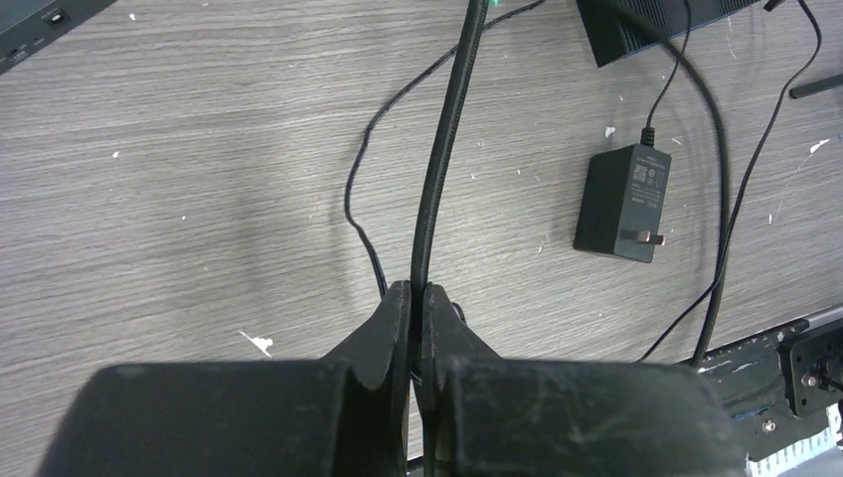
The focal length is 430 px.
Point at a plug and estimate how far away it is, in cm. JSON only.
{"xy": [630, 169], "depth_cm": 27.1}
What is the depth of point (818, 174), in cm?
38.8
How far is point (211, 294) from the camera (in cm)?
23.9
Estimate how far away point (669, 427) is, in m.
0.031
